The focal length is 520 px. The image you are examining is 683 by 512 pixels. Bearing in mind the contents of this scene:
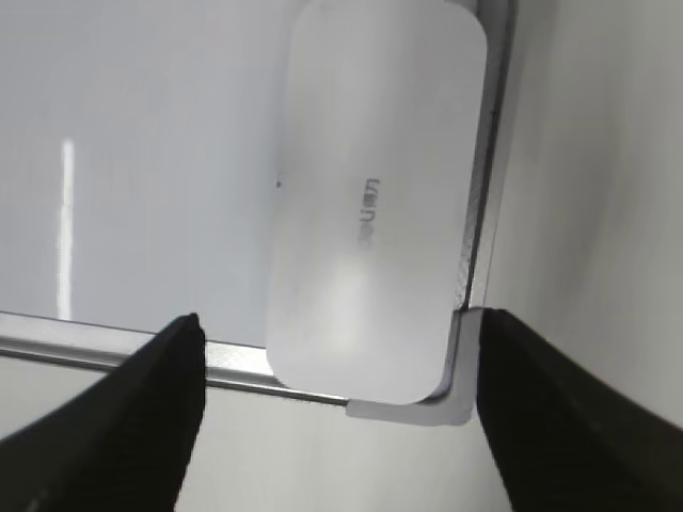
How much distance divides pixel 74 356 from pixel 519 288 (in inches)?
8.11

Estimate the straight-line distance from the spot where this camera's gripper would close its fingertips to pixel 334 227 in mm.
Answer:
82

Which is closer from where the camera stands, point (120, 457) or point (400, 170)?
point (120, 457)

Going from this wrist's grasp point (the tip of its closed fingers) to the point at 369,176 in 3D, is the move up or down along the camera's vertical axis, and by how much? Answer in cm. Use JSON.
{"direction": "up", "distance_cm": 4.8}

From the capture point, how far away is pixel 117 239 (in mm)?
233

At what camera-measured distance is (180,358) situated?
0.10 metres

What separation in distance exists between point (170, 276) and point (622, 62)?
204 mm

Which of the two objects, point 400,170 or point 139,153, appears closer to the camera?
point 400,170

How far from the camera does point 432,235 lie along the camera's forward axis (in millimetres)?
193

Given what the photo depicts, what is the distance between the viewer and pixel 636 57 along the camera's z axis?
201 mm

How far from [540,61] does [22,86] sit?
21.5 centimetres

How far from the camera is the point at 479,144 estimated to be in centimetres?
20.5

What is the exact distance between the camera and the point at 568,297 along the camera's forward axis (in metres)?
0.22

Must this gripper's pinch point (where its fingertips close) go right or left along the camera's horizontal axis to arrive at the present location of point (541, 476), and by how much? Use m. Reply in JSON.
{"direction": "right", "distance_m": 0.035}

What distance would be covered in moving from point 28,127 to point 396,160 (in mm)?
162

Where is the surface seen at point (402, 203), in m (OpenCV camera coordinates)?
(0.022, -0.012, 0.193)

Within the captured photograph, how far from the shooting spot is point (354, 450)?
24.3 centimetres

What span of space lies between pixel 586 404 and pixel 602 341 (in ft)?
0.52

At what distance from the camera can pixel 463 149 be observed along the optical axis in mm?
186

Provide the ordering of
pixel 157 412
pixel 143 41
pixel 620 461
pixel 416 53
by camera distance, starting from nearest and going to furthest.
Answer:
pixel 620 461 → pixel 157 412 → pixel 416 53 → pixel 143 41

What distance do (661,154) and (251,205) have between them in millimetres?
165

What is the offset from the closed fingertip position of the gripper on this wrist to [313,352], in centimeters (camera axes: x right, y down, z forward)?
(-1.1, 2.0, 8.5)

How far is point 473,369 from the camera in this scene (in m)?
0.22

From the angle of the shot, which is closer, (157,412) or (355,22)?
(157,412)

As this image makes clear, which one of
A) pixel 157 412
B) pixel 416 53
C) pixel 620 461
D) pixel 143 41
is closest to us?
pixel 620 461

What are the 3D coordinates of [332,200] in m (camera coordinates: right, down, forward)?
(-0.004, -0.014, 0.196)

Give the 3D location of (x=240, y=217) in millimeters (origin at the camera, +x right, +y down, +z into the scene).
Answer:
(-44, -8, 225)
